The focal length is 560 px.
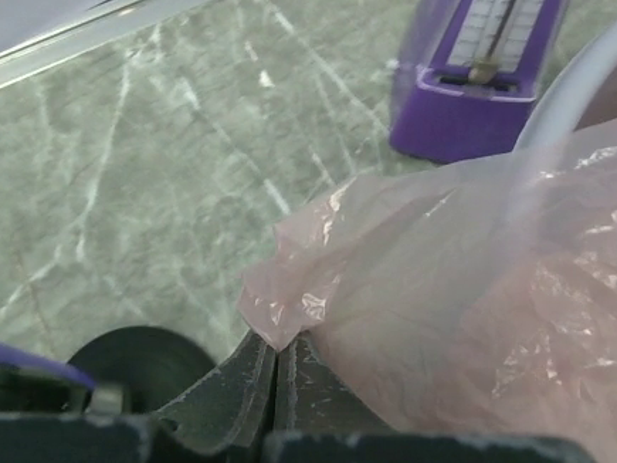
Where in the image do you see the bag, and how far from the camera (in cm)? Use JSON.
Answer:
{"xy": [522, 270], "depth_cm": 12.9}

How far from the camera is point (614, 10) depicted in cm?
47.8

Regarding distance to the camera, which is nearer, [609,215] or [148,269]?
[609,215]

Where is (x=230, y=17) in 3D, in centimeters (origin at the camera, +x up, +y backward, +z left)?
(17.5, -46.3, 6.4)

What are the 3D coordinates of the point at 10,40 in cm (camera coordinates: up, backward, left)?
(15.2, -44.8, 23.8)

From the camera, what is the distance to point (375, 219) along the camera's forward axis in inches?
5.16

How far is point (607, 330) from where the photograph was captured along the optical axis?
12.5 centimetres

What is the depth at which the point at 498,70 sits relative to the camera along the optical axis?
1.165ft

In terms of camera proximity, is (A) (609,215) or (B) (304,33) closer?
(A) (609,215)

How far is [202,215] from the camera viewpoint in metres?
0.40

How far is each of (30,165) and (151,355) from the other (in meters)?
0.18

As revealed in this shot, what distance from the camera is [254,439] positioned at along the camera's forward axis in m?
0.07

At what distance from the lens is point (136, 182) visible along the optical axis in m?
0.41

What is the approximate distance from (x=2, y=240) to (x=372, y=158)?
0.897 ft

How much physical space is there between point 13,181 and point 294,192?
20.6 cm

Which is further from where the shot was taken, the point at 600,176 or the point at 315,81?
the point at 315,81

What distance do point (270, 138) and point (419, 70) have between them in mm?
122

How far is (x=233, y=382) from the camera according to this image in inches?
3.72
